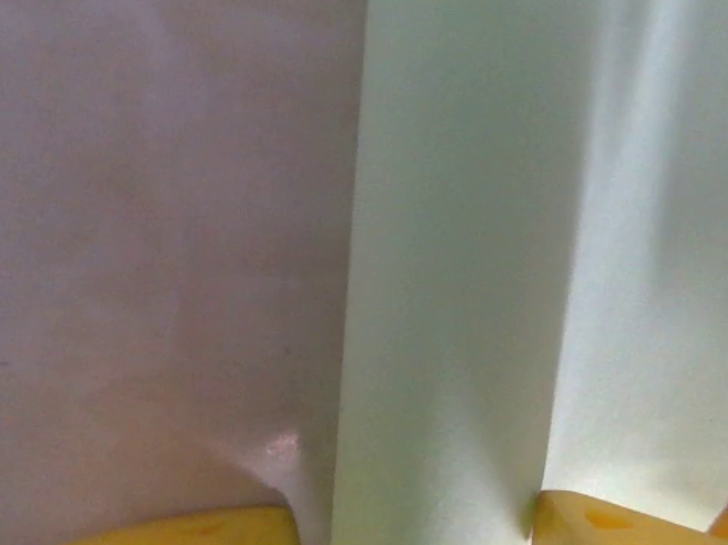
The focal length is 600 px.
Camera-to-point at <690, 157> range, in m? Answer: 0.073
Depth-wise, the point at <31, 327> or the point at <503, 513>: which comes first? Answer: point at <31, 327>
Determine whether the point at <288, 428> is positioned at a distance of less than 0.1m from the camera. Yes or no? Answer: yes
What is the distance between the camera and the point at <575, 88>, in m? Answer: 0.067
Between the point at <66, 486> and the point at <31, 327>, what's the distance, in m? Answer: 0.019
